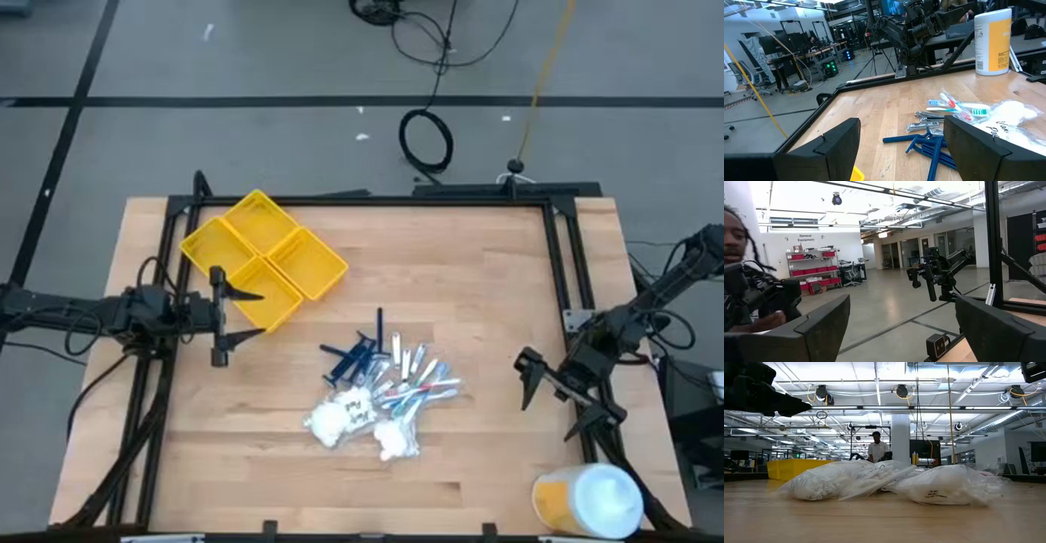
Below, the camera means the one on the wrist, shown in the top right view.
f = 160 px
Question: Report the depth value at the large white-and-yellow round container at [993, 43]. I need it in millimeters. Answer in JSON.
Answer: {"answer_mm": 536}

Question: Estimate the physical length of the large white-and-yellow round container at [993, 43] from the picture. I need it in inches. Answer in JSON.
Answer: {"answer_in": 8.3}

